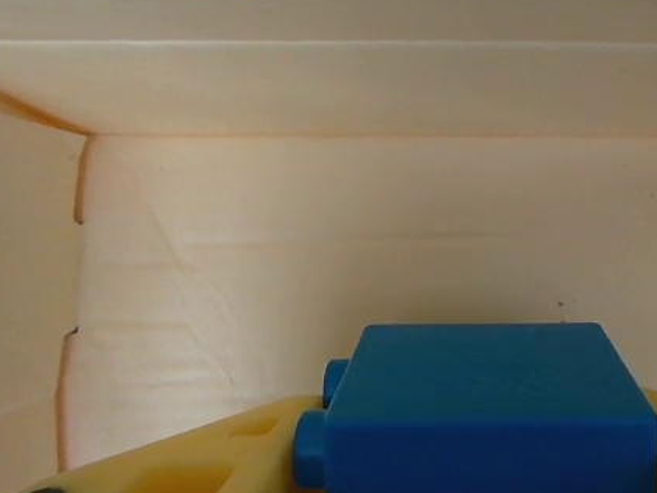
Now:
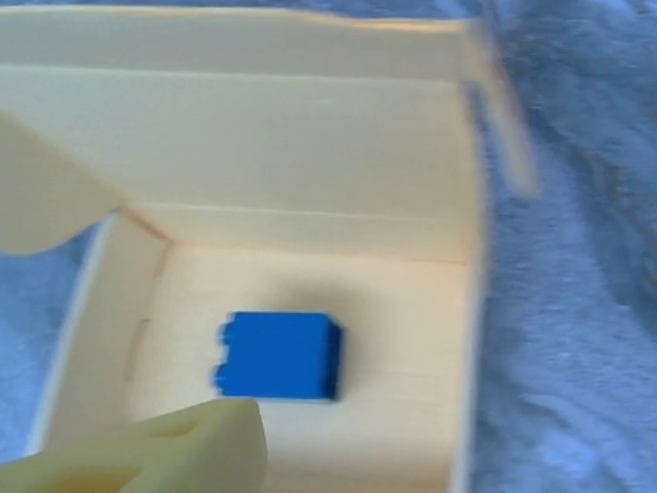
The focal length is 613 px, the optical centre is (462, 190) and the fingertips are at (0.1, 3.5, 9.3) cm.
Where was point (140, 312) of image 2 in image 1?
[61, 317]
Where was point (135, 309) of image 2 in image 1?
[49, 312]
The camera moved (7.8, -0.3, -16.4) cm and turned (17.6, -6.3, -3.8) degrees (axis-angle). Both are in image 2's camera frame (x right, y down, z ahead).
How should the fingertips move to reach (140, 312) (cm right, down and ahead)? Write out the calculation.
Same point in image 1: (61, 317)
Lens distortion: small
Corrected for the turn = (61, 317) rotated by (-17.6, 6.3, 3.8) degrees = (100, 490)
Shift in y = 490 - 312 = 178 px
Pixels from centre = 490 - 190 = 300 px
Depth = (focal length * move down - pixels from centre * move ahead) / shift = (613 * (-0.3) - 300 * (-16.4)) / 178 = (-183.9 - (-4920)) / 178 = 4736.1 / 178 = 26.6 cm
Right of the camera ≈ -14.1 cm
Down from the camera ≈ 5.4 cm
Offset = (right, down, depth) - fingertips = (-14.1, 5.4, 26.6) - (0.1, 3.5, 9.3) = (-14.2, 1.9, 17.3) cm
Between the fingers? no
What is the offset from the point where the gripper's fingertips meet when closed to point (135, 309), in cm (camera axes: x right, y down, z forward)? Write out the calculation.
Same point in image 1: (49, 312)
Lens distortion: small
Corrected for the turn = (49, 312) rotated by (-17.6, 6.3, 3.8) degrees = (90, 483)
Shift in y = 483 - 309 = 174 px
Pixels from centre = 483 - 190 = 293 px
Depth = (focal length * move down - pixels from centre * move ahead) / shift = (613 * (-0.3) - 293 * (-16.4)) / 174 = (-183.9 - (-4805.2)) / 174 = 4621.3 / 174 = 26.6 cm
Right of the camera = (x - centre x) * depth / focal length = (135 - 462) * 26.6 / 613 = -14.2 cm
Down from the camera = (y - centre y) * depth / focal length = (309 - 190) * 26.6 / 613 = 5.2 cm
Offset = (right, down, depth) - fingertips = (-14.2, 5.2, 26.6) - (0.1, 3.5, 9.3) = (-14.3, 1.7, 17.3) cm
Between the fingers? no
